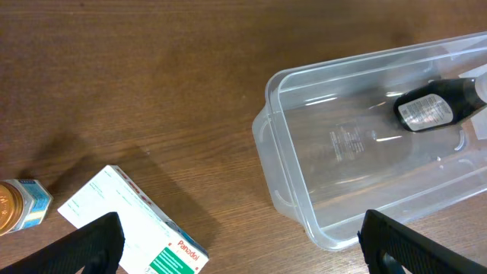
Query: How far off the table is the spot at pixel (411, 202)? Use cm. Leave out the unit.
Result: 7.0
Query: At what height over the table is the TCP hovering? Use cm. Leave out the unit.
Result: 16.1
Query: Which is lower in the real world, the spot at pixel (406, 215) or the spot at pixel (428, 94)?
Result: spot at pixel (428, 94)
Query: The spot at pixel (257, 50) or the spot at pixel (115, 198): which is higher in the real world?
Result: spot at pixel (115, 198)
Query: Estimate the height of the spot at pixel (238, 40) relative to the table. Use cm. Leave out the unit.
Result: 0.0
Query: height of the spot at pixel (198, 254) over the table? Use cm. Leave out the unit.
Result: 3.0
